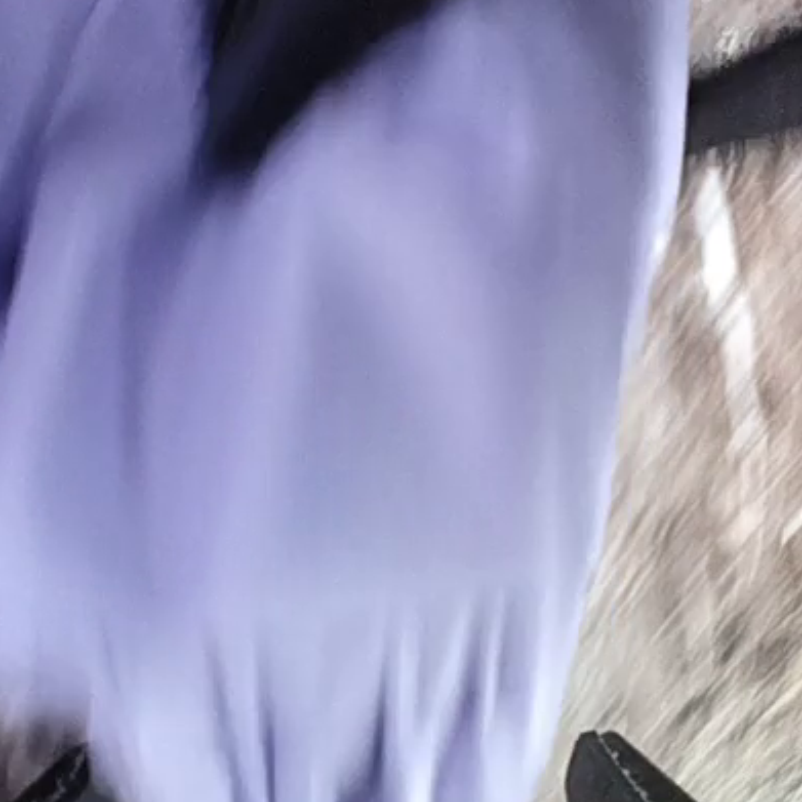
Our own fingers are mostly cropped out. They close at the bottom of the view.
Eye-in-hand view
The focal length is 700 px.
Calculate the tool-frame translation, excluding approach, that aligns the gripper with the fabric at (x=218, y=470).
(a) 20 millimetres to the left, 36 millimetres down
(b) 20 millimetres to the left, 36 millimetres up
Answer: b
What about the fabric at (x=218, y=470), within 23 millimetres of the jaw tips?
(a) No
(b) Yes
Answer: a
